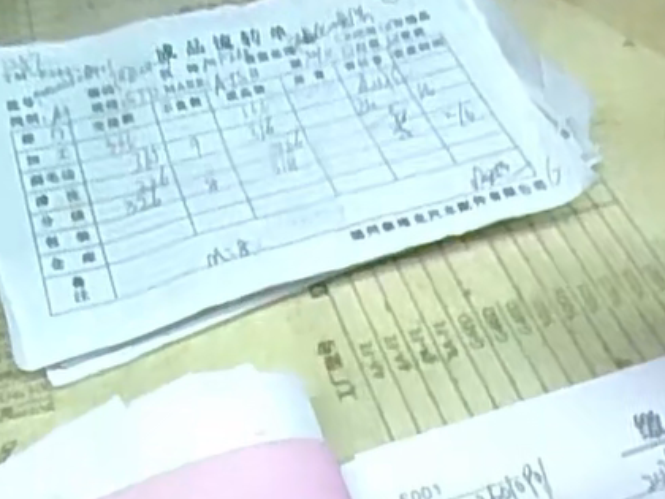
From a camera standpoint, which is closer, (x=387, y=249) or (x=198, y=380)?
(x=198, y=380)

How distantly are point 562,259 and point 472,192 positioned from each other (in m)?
0.029

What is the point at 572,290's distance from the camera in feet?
0.790

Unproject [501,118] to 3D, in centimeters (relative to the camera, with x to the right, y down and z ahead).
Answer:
(4.5, -3.5, 26.0)

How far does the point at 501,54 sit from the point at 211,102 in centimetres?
8.3

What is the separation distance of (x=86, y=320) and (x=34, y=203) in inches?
1.51

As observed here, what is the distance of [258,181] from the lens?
248mm

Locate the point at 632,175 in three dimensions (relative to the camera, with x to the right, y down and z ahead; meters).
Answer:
(0.081, -0.020, 0.265)

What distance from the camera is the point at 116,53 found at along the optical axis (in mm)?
269

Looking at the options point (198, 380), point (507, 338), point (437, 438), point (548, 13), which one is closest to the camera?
point (198, 380)

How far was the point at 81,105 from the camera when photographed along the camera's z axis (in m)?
0.260

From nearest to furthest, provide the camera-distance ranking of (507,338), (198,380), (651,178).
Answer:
(198,380) < (507,338) < (651,178)

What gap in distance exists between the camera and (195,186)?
248mm

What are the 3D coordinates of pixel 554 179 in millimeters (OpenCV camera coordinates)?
(56, -18, 245)

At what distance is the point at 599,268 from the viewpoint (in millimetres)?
246

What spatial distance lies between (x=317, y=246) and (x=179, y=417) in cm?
6.5

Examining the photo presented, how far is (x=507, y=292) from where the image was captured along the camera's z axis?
0.239m

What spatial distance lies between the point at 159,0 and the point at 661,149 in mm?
157

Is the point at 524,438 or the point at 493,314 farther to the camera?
the point at 493,314

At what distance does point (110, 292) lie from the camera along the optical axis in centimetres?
22.8

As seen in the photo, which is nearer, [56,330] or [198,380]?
[198,380]

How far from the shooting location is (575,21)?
30.1 cm

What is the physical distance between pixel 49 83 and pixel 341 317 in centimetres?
10.5
